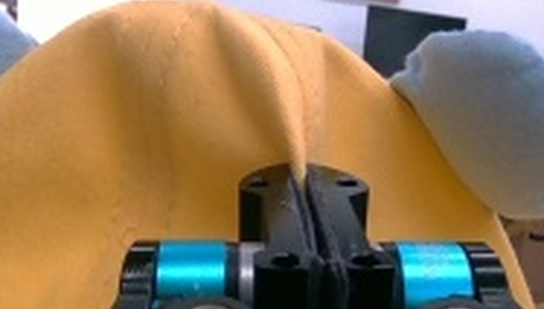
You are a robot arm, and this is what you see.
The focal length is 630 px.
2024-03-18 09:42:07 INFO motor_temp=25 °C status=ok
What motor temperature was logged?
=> 25 °C
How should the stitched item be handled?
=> Gently, by pinching a fold.
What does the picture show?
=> A black gripper with bright blue parts pinches a piece of yellow-orange fabric, with a soft, pale grey-blue item on the right.
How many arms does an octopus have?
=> An octopus has eight arms.
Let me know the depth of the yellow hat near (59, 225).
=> 14.4 cm
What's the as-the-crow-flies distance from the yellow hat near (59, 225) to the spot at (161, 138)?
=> 3.1 cm
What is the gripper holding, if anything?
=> It is pinching a fold of yellow-orange fabric.
